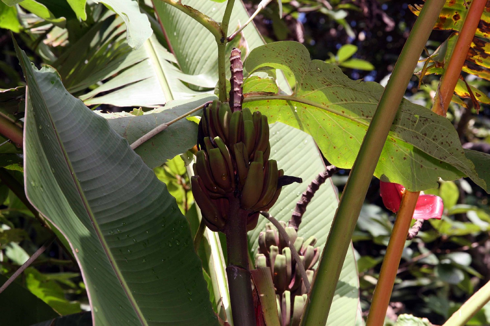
What distance separates the spot at (99, 133) from the camera? Answer: approximately 783 mm
which of the green banana fruit seen at (207, 205) and the brown stem seen at (310, 195) does the camera see from farther away Answer: the brown stem
what is distance of the bunch of green banana seen at (235, 164) to the camera Answer: approximately 843 mm
